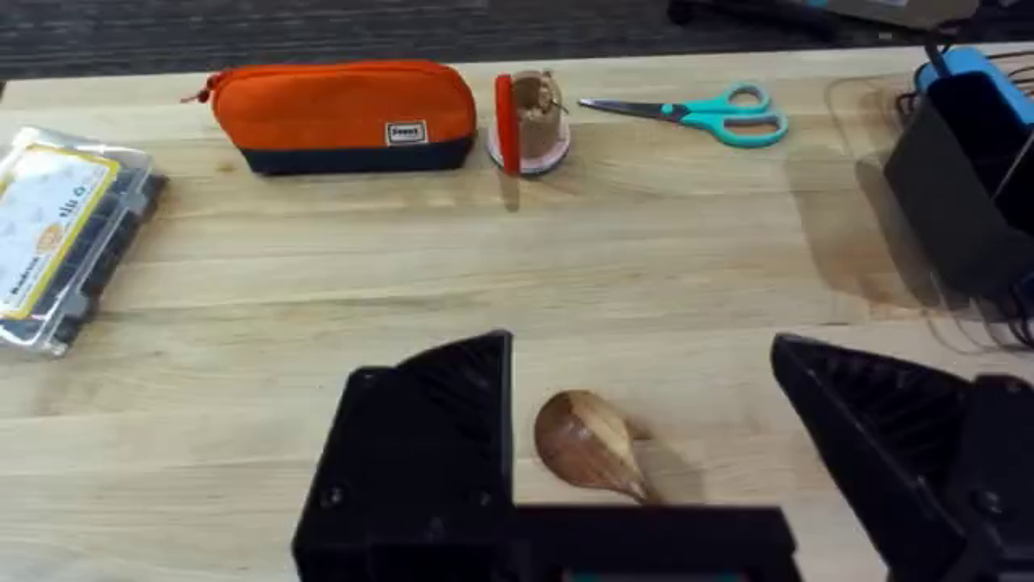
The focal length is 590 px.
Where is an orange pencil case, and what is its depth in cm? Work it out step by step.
Position in the image: (343, 113)
Edge pixels: (217, 122), (476, 113)
Apparent span = sqrt((476 - 217)**2 + (122 - 113)**2) = 259 px
True span ~ 23.1 cm
Depth = focal length * true span / apparent span = 590 * 23.1 / 259 = 52.6 cm
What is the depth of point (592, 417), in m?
0.473
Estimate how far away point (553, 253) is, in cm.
54.2
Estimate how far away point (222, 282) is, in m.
0.528
